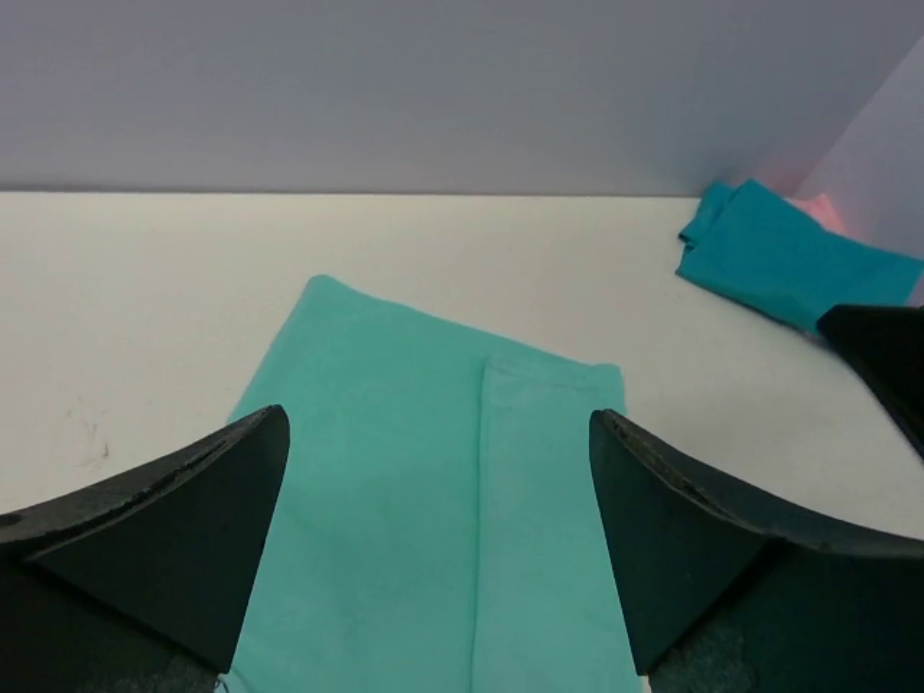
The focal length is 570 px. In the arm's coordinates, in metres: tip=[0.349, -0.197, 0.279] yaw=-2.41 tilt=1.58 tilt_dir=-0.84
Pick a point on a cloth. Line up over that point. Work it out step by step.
Cloth: at (367, 602)
Spot straight below the gripper: (356, 647)
Offset right in the image ~ 0.004 m
Offset up in the image ~ 0.026 m
Image right, in the arm's axes = (cos(yaw), sin(yaw)) = (cos(-2.41), sin(-2.41)) = (-0.744, -0.668)
Image up, in the arm's axes = (-sin(yaw), cos(yaw)) = (0.668, -0.744)
Move = offset right * image right + offset up * image up = 0.004 * (-0.744, -0.668) + 0.026 * (0.668, -0.744) = (0.014, -0.022) m
New position = tip + move = (0.349, -0.197) + (0.014, -0.022) = (0.363, -0.219) m
Distance to move = sqrt(0.014**2 + (-0.022)**2) = 0.026 m
Lined up to begin with (within 0.02 m)? 0.026 >= 0.02, so no
